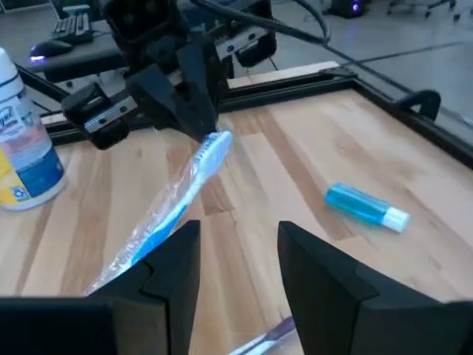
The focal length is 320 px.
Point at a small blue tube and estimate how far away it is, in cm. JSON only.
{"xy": [348, 198], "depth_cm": 38.6}
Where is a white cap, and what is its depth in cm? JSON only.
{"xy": [396, 217], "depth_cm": 35.2}
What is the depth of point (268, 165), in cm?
49.5
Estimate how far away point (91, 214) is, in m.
0.457
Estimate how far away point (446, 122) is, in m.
2.146
